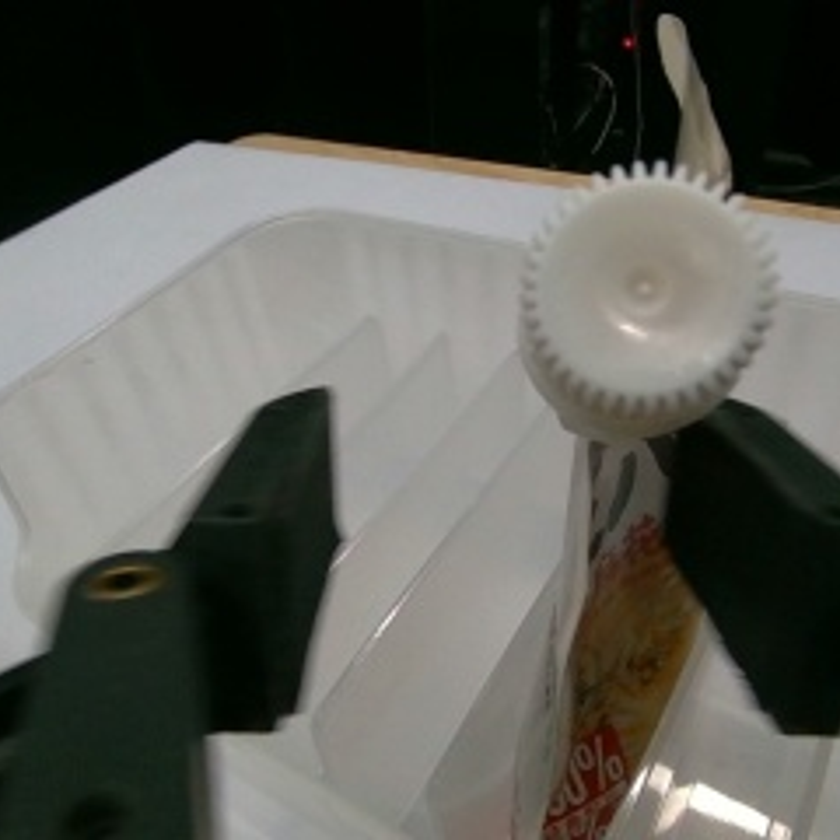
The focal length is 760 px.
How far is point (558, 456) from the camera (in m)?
0.212
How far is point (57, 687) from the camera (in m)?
0.056
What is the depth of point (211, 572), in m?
0.073
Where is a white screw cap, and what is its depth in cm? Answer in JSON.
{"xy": [652, 278], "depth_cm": 9.7}
